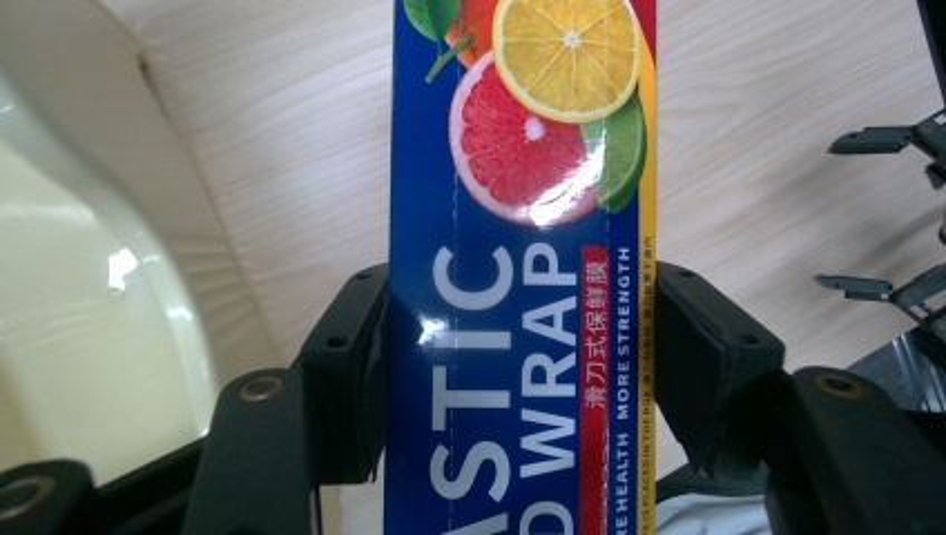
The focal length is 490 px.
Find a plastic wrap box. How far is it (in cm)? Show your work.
Pixel: (520, 224)
Edge pixels: (390, 266), (653, 268)
Size in the image = √((653 − 390)² + (268 − 266)²) = 263 px
True size ≈ 4.9 cm
Distance from the camera = focal length × true size / size in the image = 490 × 4.9 / 263 = 9.1 cm
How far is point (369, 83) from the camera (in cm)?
30.8
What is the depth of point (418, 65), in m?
0.089
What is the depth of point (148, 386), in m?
0.293
